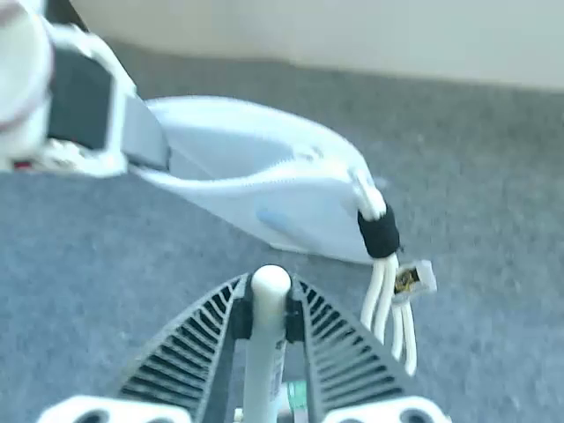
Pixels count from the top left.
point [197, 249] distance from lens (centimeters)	41.1
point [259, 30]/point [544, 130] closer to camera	point [544, 130]
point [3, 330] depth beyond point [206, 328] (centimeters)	30.6
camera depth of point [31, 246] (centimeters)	46.7
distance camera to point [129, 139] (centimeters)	17.2
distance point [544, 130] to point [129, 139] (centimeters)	39.5
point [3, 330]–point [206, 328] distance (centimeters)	42.1
